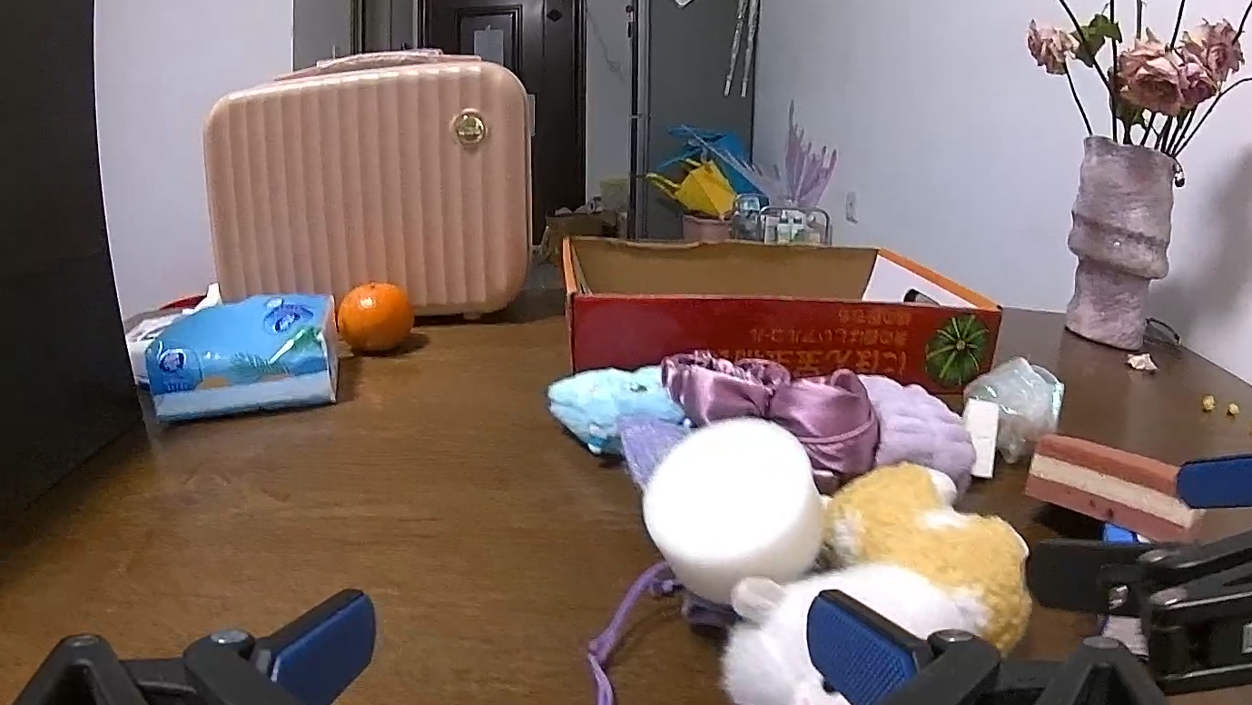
Which way do you tap the vase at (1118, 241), left or right in this view, to close the gap between it and the tissue pack?
(A) left
(B) right
A
After a pan to centre the tissue pack that stops halfway, on which side of centre does the tissue pack remain, left or right?
(A) left
(B) right
A
Looking at a see-through print of this image from the printed side, is the vase to the right or left of the foam cylinder at (730, 508)?
(A) right
(B) left
A
If a photographer sorted just the tissue pack and the foam cylinder at (730, 508) into near and far layers, would the tissue pack go in the foreground or the background?
(A) the foreground
(B) the background
B
Would the camera flash's light be stronger by the time it reached the foam cylinder at (730, 508) than at the vase?
(A) no
(B) yes
B
Pushing the pink case at (351, 171) rightward: does that bring it nearer the image centre?
(A) yes
(B) no
A
